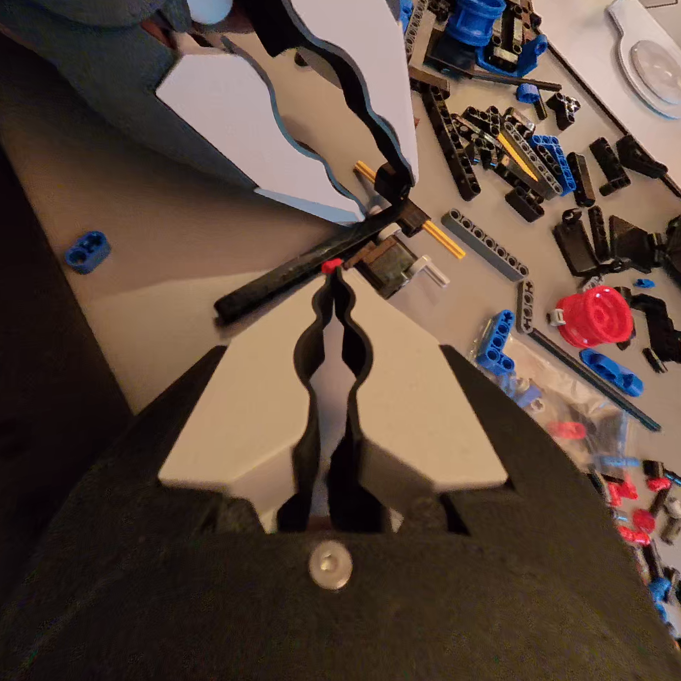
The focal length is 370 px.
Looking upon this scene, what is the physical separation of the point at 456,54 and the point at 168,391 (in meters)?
0.258

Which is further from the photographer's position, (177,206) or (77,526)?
(177,206)

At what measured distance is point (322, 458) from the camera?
0.486 ft

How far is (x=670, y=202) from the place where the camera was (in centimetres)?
27.4

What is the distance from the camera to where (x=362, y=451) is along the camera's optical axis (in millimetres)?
74

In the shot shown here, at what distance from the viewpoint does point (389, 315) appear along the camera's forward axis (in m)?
0.106

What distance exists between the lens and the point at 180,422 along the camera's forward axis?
0.075 metres

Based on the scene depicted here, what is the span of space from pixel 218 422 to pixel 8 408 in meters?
0.071

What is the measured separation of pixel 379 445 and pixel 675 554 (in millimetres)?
227

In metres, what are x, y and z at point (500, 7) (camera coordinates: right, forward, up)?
(0.099, 0.212, 0.206)

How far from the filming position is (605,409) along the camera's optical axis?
0.627 ft

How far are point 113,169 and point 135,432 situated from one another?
120 mm

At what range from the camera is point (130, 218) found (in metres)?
0.139

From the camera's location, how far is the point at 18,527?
0.097 m

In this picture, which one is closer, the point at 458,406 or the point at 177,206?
the point at 458,406

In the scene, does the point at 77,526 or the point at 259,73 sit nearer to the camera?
the point at 77,526

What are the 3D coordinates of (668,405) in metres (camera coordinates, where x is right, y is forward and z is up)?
(0.193, 0.224, -0.037)

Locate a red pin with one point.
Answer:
(331, 265)
